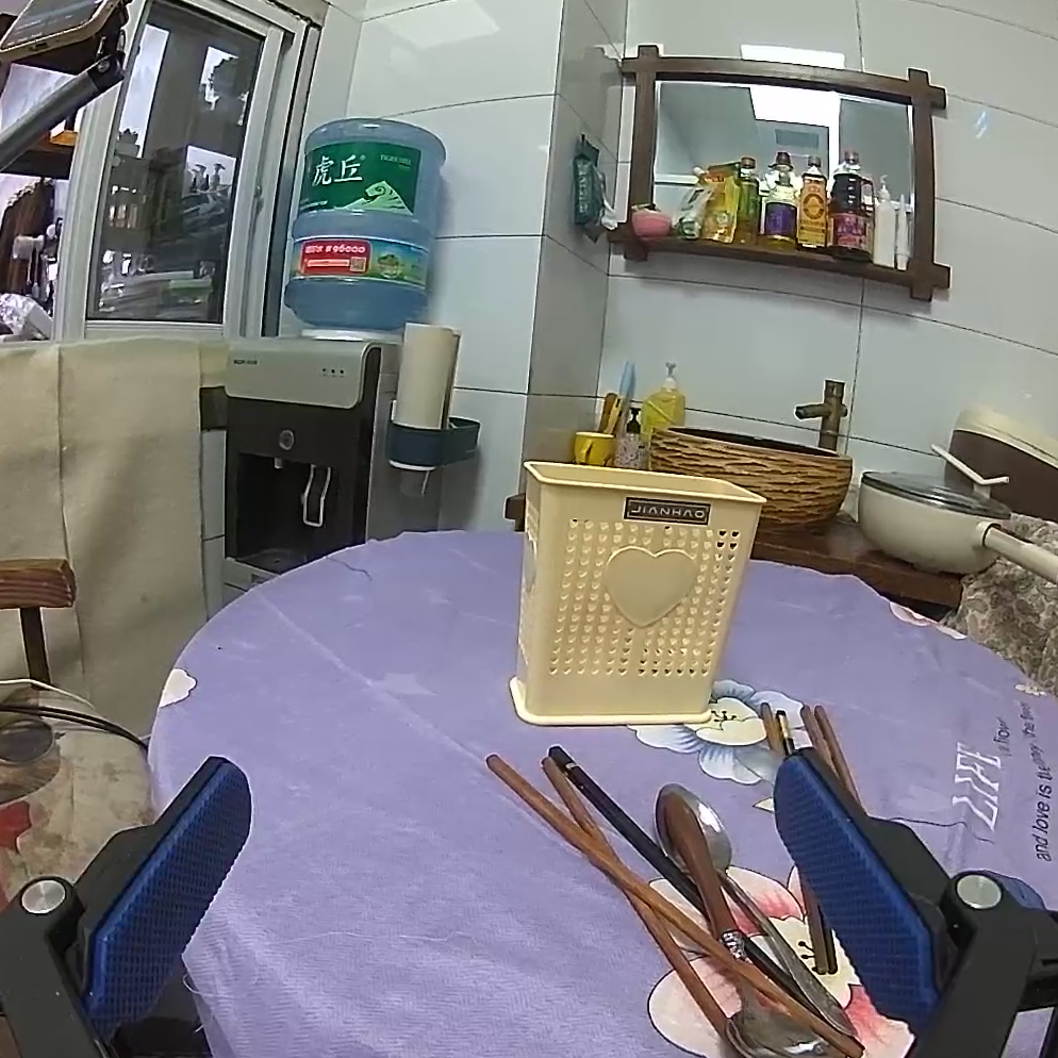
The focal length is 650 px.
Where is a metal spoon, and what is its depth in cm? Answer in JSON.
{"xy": [790, 1053], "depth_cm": 16.7}
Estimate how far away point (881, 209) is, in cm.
106.6
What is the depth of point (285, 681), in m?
0.422
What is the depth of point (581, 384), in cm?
141.2
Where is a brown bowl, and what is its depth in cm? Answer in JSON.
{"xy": [802, 481], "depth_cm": 99.8}
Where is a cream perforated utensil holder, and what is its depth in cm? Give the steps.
Position in the image: (630, 562)
Endpoints: (522, 591), (734, 605)
Apparent size = √((734 - 522)² + (605 - 591)²) = 212 px
Actual size ≈ 13.6 cm
Depth = focal length · actual size / apparent size = 650 · 13.6 / 212 = 41.7 cm
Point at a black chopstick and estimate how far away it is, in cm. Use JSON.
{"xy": [589, 788], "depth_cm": 33.8}
